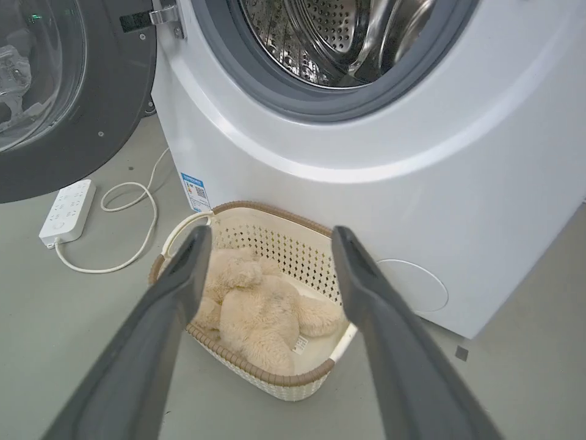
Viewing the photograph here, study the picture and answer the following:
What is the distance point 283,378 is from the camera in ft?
1.050

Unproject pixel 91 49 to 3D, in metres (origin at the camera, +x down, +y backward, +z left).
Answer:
(-0.218, -0.351, 0.256)

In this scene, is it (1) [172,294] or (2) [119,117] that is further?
(2) [119,117]

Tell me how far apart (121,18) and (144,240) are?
1.507ft

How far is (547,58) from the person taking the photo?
0.235m

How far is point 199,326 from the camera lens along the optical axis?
0.421 meters

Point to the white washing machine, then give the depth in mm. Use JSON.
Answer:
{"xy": [301, 159], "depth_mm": 437}

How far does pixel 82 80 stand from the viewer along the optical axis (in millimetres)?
362

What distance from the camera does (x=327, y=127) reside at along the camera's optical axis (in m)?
0.387

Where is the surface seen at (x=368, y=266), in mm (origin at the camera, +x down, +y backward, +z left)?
(14, -92, -22)

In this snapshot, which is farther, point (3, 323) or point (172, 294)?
point (3, 323)

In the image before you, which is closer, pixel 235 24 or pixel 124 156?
pixel 235 24

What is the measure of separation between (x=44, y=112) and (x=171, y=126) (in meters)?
0.205

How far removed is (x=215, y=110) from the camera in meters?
0.469

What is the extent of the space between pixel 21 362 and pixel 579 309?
965 millimetres

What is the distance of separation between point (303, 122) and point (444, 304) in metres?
0.321

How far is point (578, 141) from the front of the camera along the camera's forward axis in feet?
0.818

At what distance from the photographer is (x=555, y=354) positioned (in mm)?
479

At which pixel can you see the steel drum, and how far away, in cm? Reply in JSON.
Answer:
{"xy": [337, 36], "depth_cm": 65.7}
